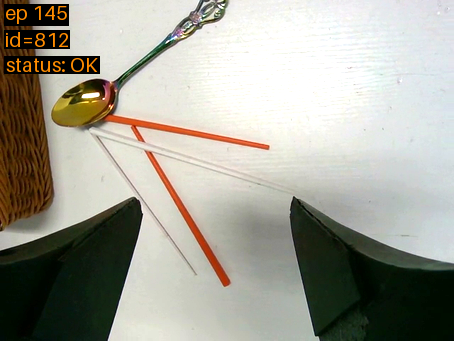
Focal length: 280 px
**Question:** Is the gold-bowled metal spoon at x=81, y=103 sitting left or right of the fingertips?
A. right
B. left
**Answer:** B.

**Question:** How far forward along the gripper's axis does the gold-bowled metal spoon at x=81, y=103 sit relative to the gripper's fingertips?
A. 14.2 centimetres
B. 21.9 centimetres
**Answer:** A.

